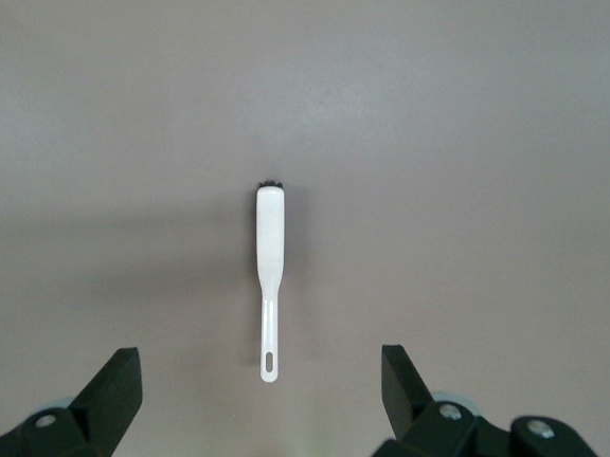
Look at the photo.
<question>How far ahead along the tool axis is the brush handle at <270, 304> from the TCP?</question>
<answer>approximately 42.1 centimeters</answer>
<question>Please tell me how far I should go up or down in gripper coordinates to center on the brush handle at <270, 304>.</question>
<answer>down 13.5 centimeters</answer>
